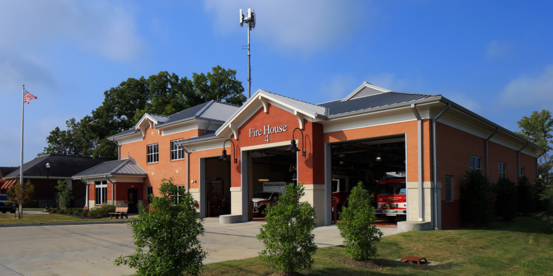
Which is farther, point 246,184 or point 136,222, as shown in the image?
point 246,184

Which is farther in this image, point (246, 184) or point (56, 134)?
point (56, 134)

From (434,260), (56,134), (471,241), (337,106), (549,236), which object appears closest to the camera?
(434,260)

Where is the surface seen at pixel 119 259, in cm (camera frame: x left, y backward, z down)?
(284, -759, 220)

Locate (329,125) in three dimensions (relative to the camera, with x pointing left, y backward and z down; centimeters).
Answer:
(-258, -2047, -61)

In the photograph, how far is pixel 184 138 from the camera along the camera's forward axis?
3078 cm

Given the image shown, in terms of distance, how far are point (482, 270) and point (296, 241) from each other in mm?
5501

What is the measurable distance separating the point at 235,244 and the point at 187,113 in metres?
21.6

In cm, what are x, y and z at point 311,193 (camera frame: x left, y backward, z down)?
(-165, -1973, 261)

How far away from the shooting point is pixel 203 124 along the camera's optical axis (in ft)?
98.6

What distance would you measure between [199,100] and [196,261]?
48271mm

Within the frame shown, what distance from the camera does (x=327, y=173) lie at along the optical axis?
67.3 ft

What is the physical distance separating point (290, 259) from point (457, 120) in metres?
13.9

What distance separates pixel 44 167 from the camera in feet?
150

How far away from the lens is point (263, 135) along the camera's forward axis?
73.3ft

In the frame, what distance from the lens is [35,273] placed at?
9484 mm

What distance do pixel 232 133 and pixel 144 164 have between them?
1331 centimetres

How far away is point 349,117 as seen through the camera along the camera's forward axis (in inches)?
755

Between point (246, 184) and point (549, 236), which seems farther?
point (246, 184)

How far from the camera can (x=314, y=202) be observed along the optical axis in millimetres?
19672

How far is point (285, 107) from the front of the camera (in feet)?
69.7

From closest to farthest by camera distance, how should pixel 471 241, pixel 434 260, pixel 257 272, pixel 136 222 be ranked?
pixel 136 222 < pixel 257 272 < pixel 434 260 < pixel 471 241

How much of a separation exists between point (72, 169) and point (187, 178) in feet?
84.6
